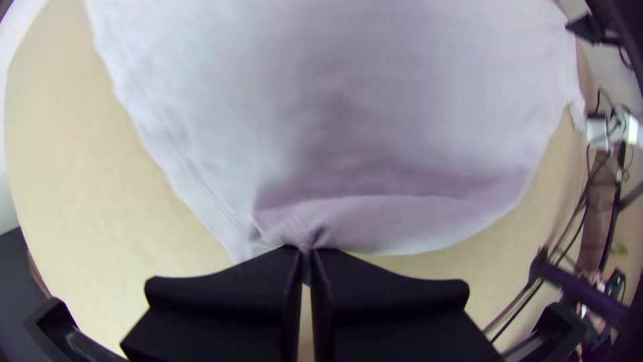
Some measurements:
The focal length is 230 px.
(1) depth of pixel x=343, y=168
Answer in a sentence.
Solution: It's 13.7 cm away.
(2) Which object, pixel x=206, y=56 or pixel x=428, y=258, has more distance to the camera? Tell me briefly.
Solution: pixel x=428, y=258
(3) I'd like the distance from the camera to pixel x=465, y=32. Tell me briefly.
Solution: About 12.9 cm from the camera.
